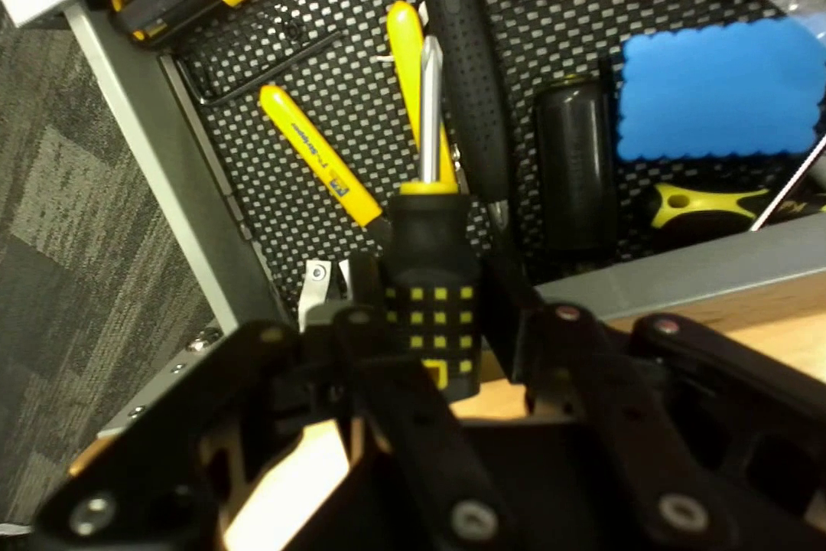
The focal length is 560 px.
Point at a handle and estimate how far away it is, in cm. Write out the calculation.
Position in the image: (281, 108)
Edge pixels: (262, 86), (372, 219)
Span in pixels = √((372 - 262)² + (219 - 86)²) = 173 px
Real span ≈ 8.2 cm
Depth = focal length × real span / span in pixels = 560 × 8.2 / 173 = 26.5 cm
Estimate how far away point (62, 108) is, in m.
1.150
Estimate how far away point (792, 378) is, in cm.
10.3
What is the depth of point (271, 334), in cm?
12.6
